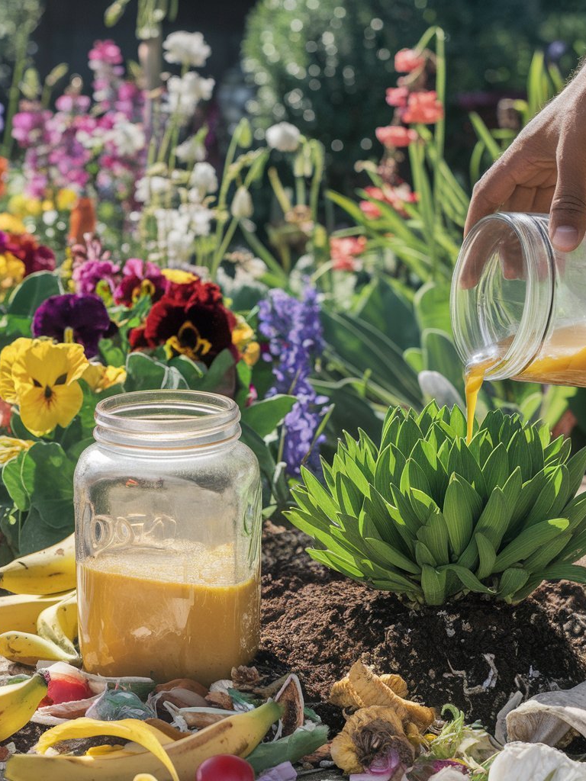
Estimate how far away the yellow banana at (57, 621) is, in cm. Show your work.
Opposite edges: (72, 594), (72, 656)
Physical size ~ 12.2 cm
Size in the image = 656 - 594 = 62 px
Focal length ~ 1040 px
Distance = focal length * physical size / size in the image = 1040 * 12.2 / 62 = 204.6 cm
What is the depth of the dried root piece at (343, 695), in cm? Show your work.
Opposite edges: (336, 681), (352, 710)
Physical size ~ 5.5 cm
Size in the image = sqrt((352 - 336)**2 + (710 - 681)**2) = 33 px
Distance = focal length * physical size / size in the image = 1040 * 5.5 / 33 = 173.3 cm
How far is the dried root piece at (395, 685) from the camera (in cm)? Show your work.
Opposite edges: (382, 674), (406, 696)
Physical size ~ 5.5 cm
Size in the image = sqrt((406 - 382)**2 + (696 - 674)**2) = 33 px
Distance = focal length * physical size / size in the image = 1040 * 5.5 / 33 = 173.3 cm
